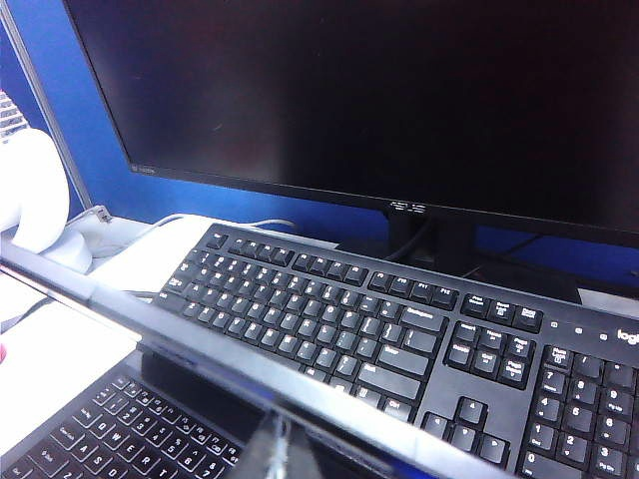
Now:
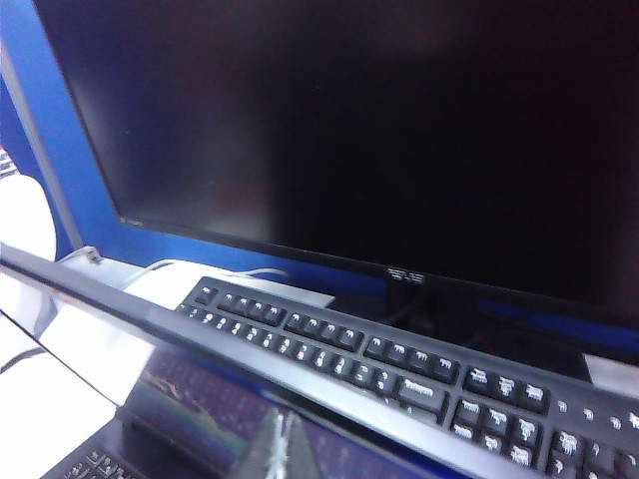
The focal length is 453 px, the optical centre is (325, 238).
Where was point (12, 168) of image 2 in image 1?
[23, 122]
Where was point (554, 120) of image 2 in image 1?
[547, 42]
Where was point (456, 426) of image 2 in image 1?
[454, 345]
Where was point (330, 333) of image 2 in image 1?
[337, 270]
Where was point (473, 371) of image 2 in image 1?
[471, 298]
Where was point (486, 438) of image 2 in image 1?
[483, 355]
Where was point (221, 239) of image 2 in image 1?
[230, 182]
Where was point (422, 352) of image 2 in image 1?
[423, 283]
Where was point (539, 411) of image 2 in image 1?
[532, 331]
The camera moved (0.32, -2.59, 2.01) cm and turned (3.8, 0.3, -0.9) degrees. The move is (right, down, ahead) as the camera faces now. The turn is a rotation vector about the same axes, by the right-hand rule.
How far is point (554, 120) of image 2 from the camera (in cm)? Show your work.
Same point in image 1: (547, 42)
Lens distortion: small
Without the rotation = (547, 42) rotated by (-3.8, -0.3, 0.9) degrees = (541, 81)
Disparity in y = 81 - 120 = -39 px
Pixels from centre = 81 - 238 = -157 px
Depth = (focal length * move down - pixels from centre * move ahead) / disparity = (453 * (-2.59) - (-157) * 2.01) / (-39) = (-1173.27 - (-315.57)) / (-39) = -857.7 / (-39) = 22.0 cm
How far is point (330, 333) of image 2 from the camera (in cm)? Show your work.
Same point in image 1: (337, 270)
Lens distortion: small
Without the rotation = (337, 270) rotated by (-3.8, -0.3, 0.9) degrees = (334, 301)
Disparity in y = 301 - 333 = -32 px
Pixels from centre = 301 - 238 = 63 px
Depth = (focal length * move down - pixels from centre * move ahead) / disparity = (453 * (-2.59) - 63 * 2.01) / (-32) = (-1173.27 - 126.63) / (-32) = -1299.9 / (-32) = 40.6 cm
